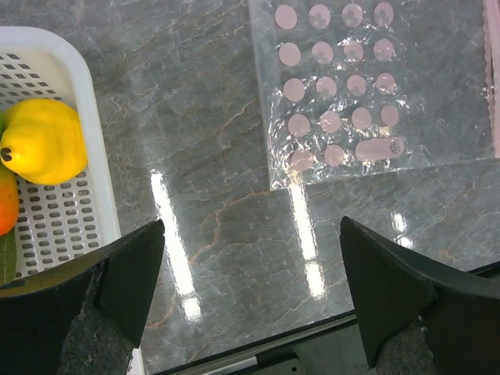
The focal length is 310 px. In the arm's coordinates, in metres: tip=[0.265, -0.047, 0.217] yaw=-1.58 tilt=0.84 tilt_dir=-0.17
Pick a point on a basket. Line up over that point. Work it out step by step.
Basket: pixel (68, 219)
Going straight down, the gripper lands at: (221, 195)
Offset right in the picture ≈ -0.163 m
Offset up in the picture ≈ -0.021 m
Picture right, in the arm's axes = (cos(yaw), sin(yaw)) = (cos(-1.58), sin(-1.58)) = (-0.009, -1.000)
Picture up, in the arm's axes = (-sin(yaw), cos(yaw)) = (1.000, -0.009)
Move = offset right × picture right + offset up × picture up = -0.163 × (-0.009, -1.000) + (-0.021) × (1.000, -0.009) = (-0.020, 0.163) m
Target = tip + move = (0.265, -0.047) + (-0.020, 0.163) = (0.245, 0.116) m
Length of the move = √((-0.020)² + 0.163²) = 0.164 m
Already lined up (within 0.02 m)? 0.164 ≥ 0.02, so no
